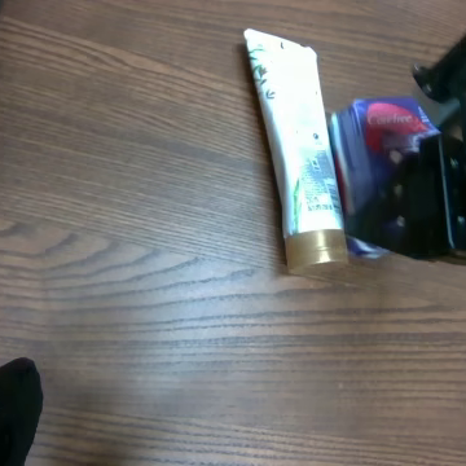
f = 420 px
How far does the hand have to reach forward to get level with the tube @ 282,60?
Measured along the approach axis, the fingertips are short of the tube @ 282,60 by 315 mm.

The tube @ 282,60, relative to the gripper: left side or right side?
Relative to my fingers, the tube @ 282,60 is on my right.

